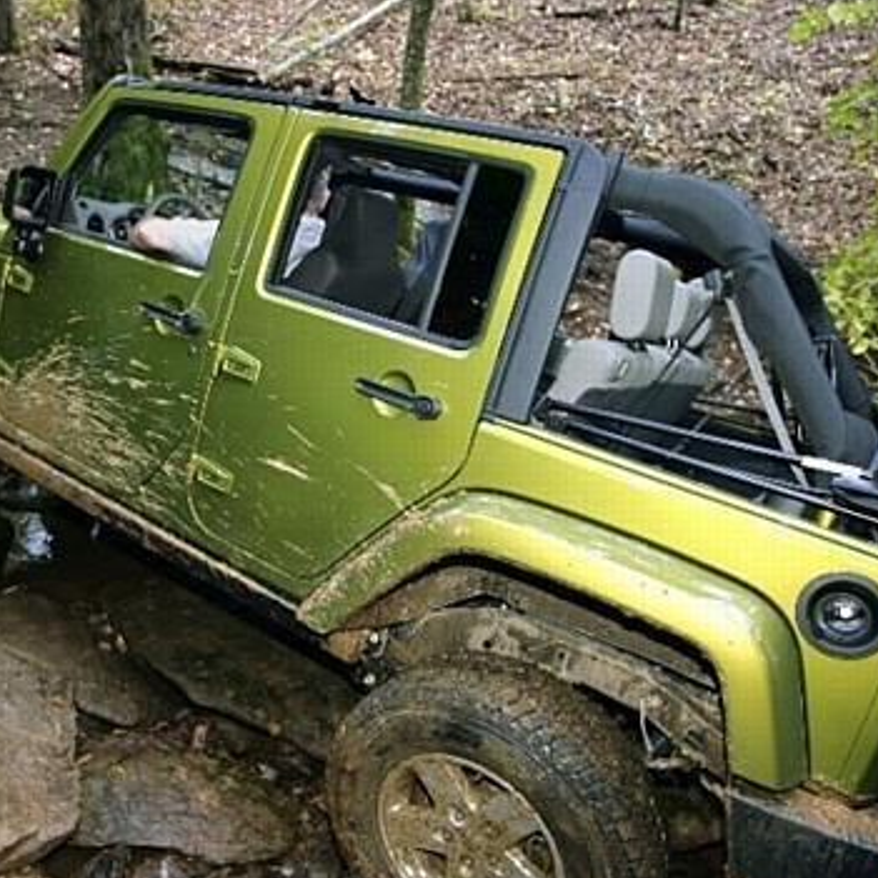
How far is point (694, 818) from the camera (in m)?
3.14
